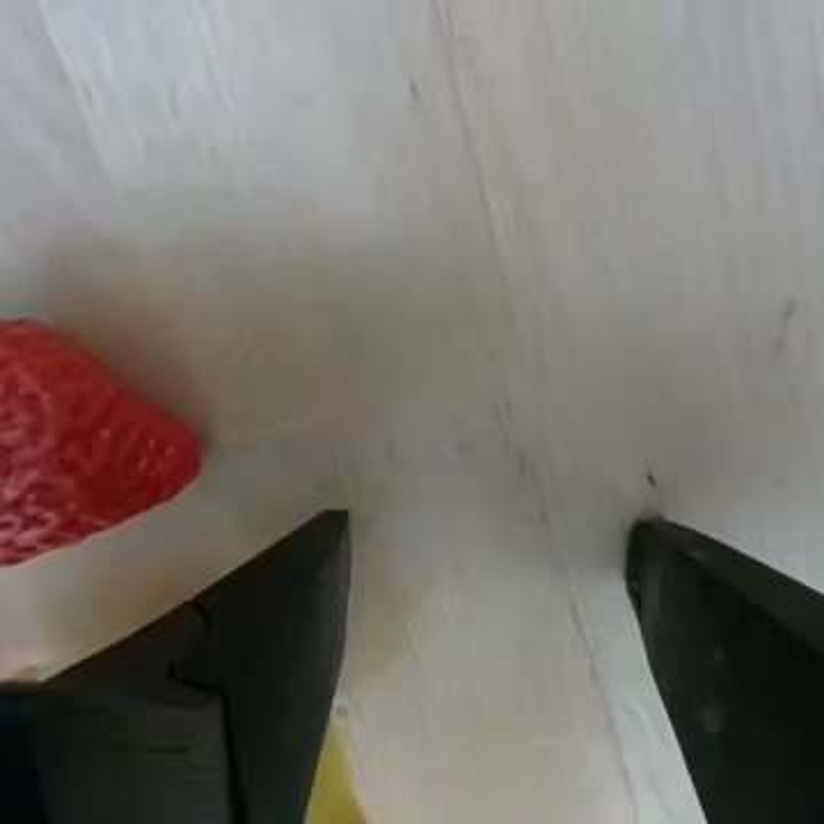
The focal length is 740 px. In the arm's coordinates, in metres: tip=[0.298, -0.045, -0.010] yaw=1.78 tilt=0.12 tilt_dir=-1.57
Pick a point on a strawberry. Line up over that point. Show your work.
Strawberry: pixel (33, 449)
Spot straight below the gripper: (478, 549)
Offset right in the image ~ -0.048 m
Offset up in the image ~ 0.024 m
Image right, in the arm's axes = (cos(yaw), sin(yaw)) = (cos(1.78), sin(1.78)) = (-0.208, 0.978)
Image up, in the arm's axes = (-sin(yaw), cos(yaw)) = (-0.978, -0.208)
Move = offset right * image right + offset up * image up = -0.048 * (-0.208, 0.978) + 0.024 * (-0.978, -0.208) = (-0.013, -0.052) m
New position = tip + move = (0.298, -0.045) + (-0.013, -0.052) = (0.285, -0.097) m
Distance to move = sqrt((-0.013)**2 + (-0.052)**2) = 0.054 m
Lined up already (within 0.02 m)? 0.054 >= 0.02, so no
